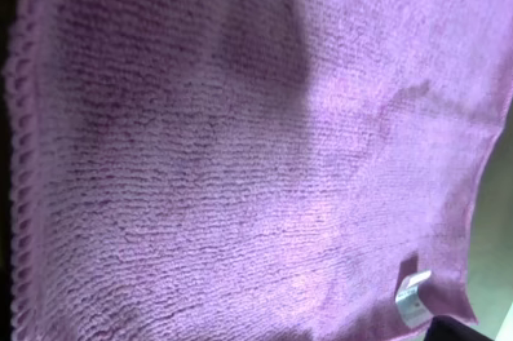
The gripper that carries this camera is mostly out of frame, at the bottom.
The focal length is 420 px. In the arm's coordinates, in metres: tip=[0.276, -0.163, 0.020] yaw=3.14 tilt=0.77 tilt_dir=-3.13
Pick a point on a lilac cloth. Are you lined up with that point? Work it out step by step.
Lilac cloth: pixel (261, 96)
Where the gripper would land if it went straight down: (146, 275)
Gap right in the image ≈ 0.045 m
Gap up in the image ≈ 0.042 m
Image right, in the arm's axes = (cos(yaw), sin(yaw)) = (cos(3.14), sin(3.14)) = (-1.000, 0.002)
Image up, in the arm's axes = (-sin(yaw), cos(yaw)) = (-0.002, -1.000)
Move = gap right * image right + gap up * image up = 0.045 * (-1.000, 0.002) + 0.042 * (-0.002, -1.000) = (-0.045, -0.042) m
Target = tip + move = (0.276, -0.163) + (-0.045, -0.042) = (0.231, -0.205) m
Length of the move = sqrt((-0.045)^2 + (-0.042)^2) = 0.062 m
Lined up (within 0.02 m)? 0.062 >= 0.02, so no
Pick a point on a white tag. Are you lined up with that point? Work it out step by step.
White tag: pixel (416, 314)
Where the gripper would land if it went straight down: (146, 275)
Gap right in the image ≈ 0.176 m
Gap up in the image ≈ -0.113 m
Image right, in the arm's axes = (cos(yaw), sin(yaw)) = (cos(3.14), sin(3.14)) = (-1.000, 0.002)
Image up, in the arm's axes = (-sin(yaw), cos(yaw)) = (-0.002, -1.000)
Move = gap right * image right + gap up * image up = 0.176 * (-1.000, 0.002) + (-0.113) * (-0.002, -1.000) = (-0.176, 0.113) m
Target = tip + move = (0.276, -0.163) + (-0.176, 0.113) = (0.100, -0.050) m
Length of the move = sqrt((-0.176)^2 + 0.113^2) = 0.209 m
Lined up (within 0.02 m)? 0.209 >= 0.02, so no
